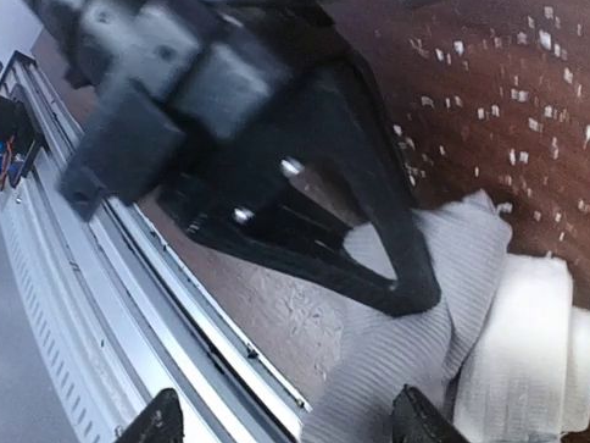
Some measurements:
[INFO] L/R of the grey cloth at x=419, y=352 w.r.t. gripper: Right.
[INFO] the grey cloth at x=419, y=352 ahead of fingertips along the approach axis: 1.6 centimetres.
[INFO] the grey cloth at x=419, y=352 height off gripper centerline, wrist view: 0.3 centimetres up.
